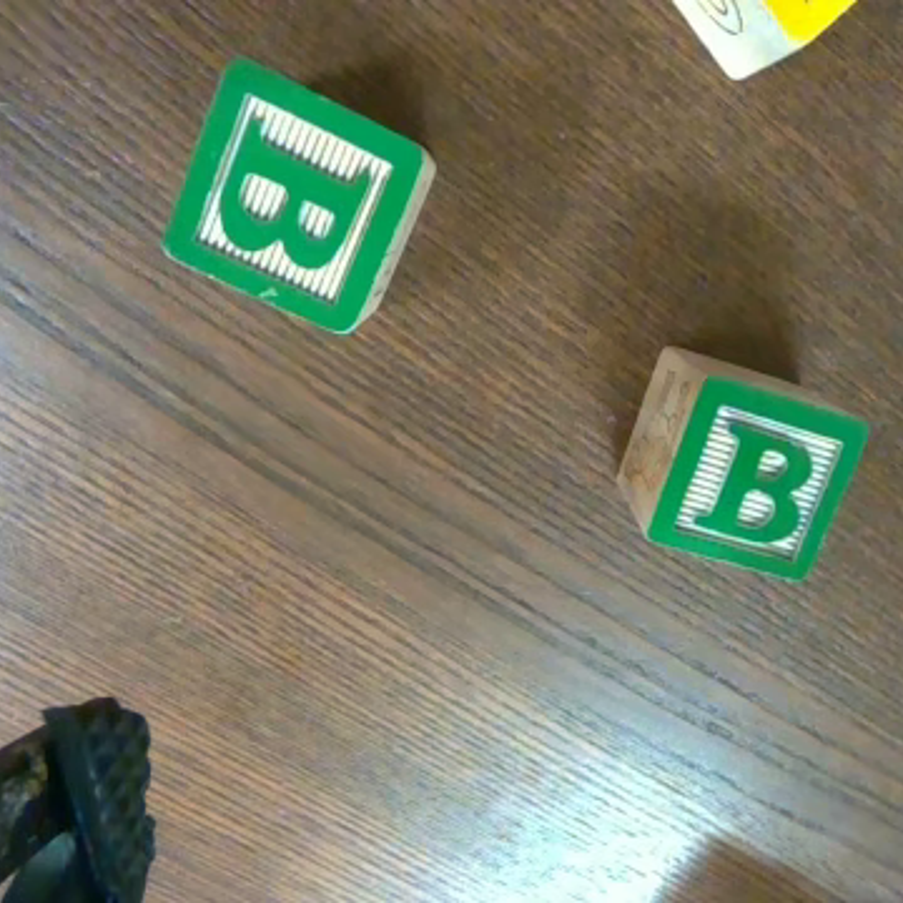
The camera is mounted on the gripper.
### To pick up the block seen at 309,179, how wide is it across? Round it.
approx. 3 centimetres

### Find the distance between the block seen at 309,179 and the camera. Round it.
approx. 12 centimetres

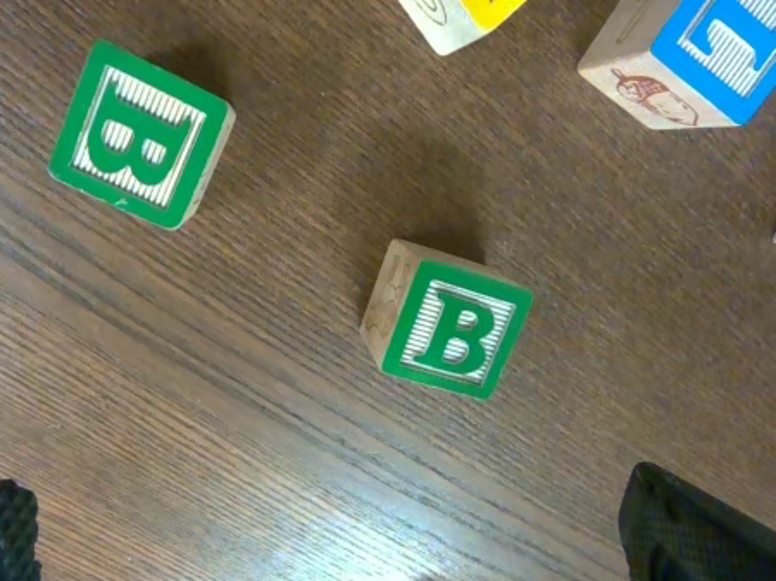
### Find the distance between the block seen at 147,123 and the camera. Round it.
approx. 12 centimetres

